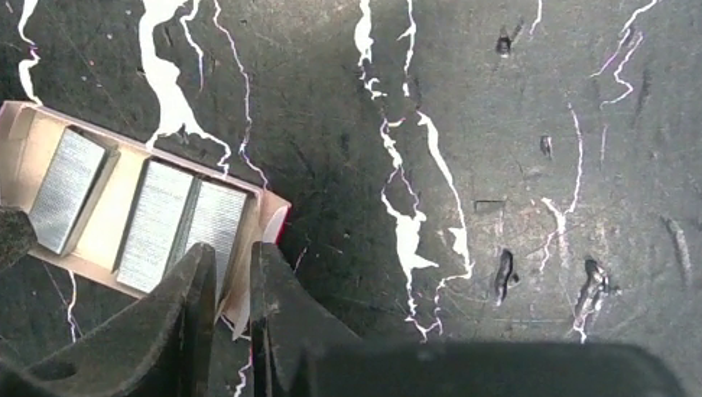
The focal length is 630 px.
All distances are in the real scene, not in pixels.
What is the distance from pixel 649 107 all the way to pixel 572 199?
0.027m

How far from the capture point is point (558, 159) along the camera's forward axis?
0.158 metres

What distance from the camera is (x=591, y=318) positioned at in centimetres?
16.8

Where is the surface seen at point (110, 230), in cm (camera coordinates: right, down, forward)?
(-6.3, 0.8, 15.7)

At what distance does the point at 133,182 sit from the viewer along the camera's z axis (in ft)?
0.509

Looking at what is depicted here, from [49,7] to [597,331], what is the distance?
0.535 feet

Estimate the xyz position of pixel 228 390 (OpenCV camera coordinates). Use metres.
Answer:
(-0.035, 0.055, 0.178)

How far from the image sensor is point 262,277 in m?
0.117

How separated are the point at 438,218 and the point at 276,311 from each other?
7.3cm

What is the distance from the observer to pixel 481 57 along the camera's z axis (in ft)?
0.499

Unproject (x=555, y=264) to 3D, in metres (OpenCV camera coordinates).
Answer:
(0.050, 0.016, 0.164)

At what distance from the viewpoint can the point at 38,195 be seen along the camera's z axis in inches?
6.09

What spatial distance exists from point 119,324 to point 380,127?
8.7 centimetres

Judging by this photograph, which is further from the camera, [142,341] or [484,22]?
[484,22]

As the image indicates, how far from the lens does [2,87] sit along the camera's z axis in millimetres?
158

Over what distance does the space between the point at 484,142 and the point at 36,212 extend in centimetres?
11.6

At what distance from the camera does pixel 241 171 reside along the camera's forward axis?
161 millimetres

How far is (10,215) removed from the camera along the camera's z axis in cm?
13.3

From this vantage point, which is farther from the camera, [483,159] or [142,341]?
[483,159]

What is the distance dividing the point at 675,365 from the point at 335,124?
4.11 inches
